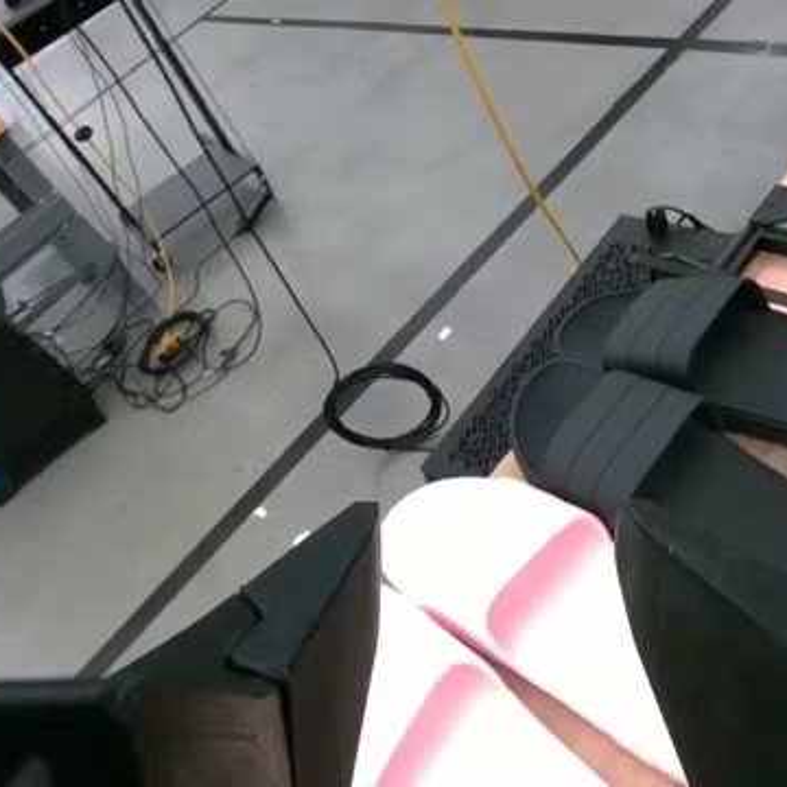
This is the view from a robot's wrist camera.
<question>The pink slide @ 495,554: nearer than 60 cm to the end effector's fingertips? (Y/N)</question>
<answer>Y</answer>
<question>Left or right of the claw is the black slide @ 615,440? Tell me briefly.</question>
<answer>Measured against the claw, the black slide @ 615,440 lies right.</answer>
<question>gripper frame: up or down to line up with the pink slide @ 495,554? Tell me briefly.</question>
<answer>Shift down.</answer>
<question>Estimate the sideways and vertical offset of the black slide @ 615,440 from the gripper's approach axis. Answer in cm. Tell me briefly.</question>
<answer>You'd move 9.6 cm right and 10.6 cm down.</answer>
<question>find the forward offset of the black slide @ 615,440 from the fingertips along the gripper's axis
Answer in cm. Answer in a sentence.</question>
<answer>The forward offset of the black slide @ 615,440 from the gripper's fingertips along the gripper's axis is 28.0 cm.</answer>
